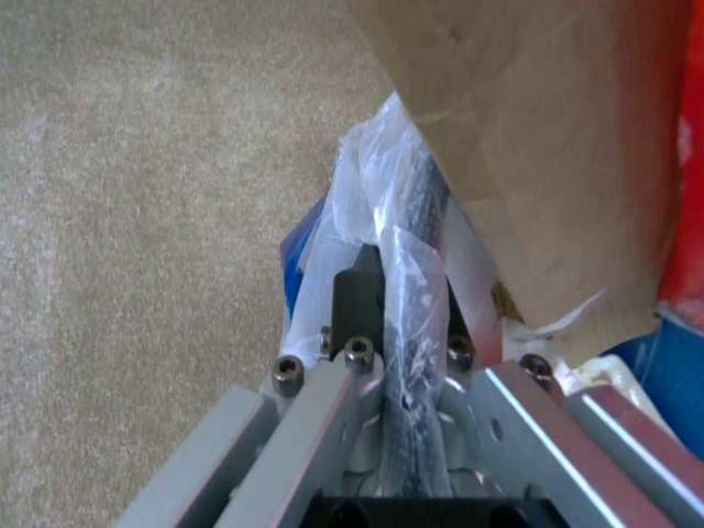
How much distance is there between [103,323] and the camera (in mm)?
406

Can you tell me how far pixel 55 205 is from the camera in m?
0.428

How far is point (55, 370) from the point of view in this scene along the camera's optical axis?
379 mm

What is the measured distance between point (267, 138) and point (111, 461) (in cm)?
37.1

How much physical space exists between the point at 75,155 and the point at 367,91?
449mm

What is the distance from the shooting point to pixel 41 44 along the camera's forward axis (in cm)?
48.5

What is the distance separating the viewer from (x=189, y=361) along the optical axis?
1.382ft

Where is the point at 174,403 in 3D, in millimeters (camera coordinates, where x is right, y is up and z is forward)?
(-199, -116, 403)

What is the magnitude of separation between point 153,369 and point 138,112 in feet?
0.904

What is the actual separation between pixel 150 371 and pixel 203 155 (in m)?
0.234

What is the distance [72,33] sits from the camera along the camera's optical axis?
19.85 inches

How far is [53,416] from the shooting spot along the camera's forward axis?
366mm

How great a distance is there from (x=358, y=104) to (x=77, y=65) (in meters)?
0.416

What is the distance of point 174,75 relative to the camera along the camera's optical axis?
1.747ft

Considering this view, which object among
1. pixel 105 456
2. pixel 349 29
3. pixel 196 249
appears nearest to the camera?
pixel 105 456

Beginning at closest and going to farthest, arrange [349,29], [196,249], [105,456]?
[105,456]
[196,249]
[349,29]

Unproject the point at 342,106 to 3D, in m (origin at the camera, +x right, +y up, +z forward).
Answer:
(-0.014, 0.208, 0.617)

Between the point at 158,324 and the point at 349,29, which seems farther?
the point at 349,29

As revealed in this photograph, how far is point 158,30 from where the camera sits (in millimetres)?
548

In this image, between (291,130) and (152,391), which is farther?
(291,130)

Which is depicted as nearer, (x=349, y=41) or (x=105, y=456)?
(x=105, y=456)

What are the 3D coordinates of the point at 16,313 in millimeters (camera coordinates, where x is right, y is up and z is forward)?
(-362, -37, 384)

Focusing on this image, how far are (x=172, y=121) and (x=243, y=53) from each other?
0.153m
